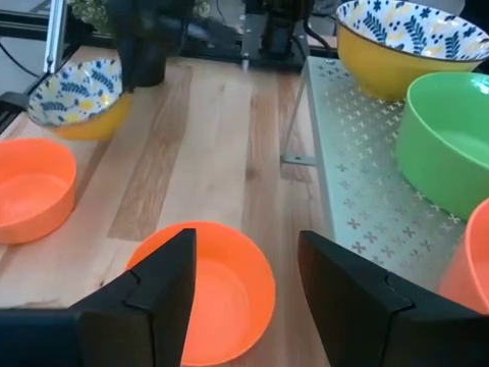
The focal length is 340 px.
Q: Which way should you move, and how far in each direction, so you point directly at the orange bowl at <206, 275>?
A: Left 1.9 cm and down 12.7 cm.
